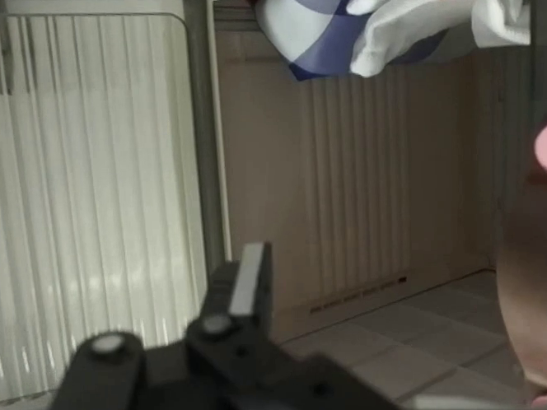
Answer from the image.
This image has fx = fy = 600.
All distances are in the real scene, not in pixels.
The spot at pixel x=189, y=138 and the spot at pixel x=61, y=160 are 6.5 cm apart.
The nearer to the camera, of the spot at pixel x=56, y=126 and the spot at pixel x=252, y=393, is the spot at pixel x=252, y=393.
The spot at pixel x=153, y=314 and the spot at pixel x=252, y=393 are 25.1 cm apart.
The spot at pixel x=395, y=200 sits 45.6 cm from the camera.
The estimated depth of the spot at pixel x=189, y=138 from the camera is 33.1 cm.
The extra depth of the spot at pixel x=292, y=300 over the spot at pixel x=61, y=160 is 11.2 cm.
